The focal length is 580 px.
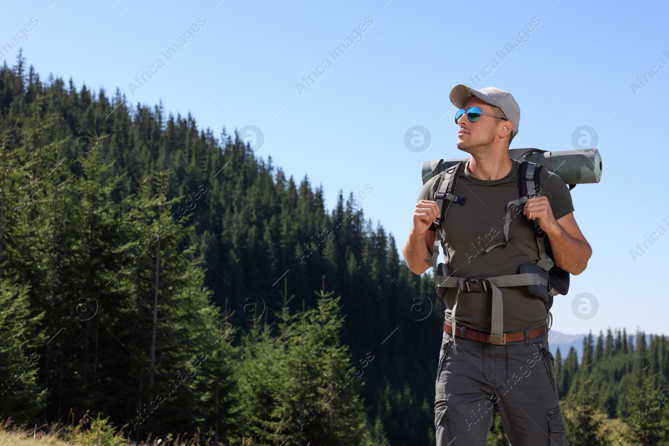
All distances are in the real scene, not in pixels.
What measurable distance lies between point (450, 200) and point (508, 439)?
57.5 inches

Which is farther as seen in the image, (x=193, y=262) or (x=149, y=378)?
(x=193, y=262)

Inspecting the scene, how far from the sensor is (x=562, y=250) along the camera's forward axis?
3256mm

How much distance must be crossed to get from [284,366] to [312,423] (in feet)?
8.19

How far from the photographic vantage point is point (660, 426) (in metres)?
36.6

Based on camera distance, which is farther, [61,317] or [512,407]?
[61,317]

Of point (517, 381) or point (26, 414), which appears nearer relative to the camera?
point (517, 381)

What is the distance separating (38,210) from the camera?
80.3 feet

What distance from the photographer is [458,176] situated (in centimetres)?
357

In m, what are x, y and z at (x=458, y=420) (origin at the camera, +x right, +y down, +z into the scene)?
(0.68, 1.09, 3.19)

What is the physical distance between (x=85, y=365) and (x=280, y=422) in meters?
7.57

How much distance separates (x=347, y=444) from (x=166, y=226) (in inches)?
436

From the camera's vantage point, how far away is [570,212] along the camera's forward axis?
338 centimetres

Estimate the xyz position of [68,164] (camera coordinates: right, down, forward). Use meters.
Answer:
(-12.04, -2.65, 26.16)

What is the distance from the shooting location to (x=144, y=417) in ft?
62.2

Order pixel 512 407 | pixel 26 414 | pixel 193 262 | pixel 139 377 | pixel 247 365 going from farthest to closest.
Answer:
pixel 247 365
pixel 193 262
pixel 139 377
pixel 26 414
pixel 512 407

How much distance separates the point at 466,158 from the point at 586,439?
1653 inches

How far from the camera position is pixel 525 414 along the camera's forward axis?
3.19 m

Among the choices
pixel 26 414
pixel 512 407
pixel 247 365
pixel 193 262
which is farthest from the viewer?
pixel 247 365

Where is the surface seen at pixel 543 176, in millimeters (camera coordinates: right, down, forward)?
(1225, -274, 3387)

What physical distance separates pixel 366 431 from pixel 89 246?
13527 mm

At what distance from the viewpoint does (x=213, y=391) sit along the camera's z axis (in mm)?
24703

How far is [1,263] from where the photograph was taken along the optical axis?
71.6 feet
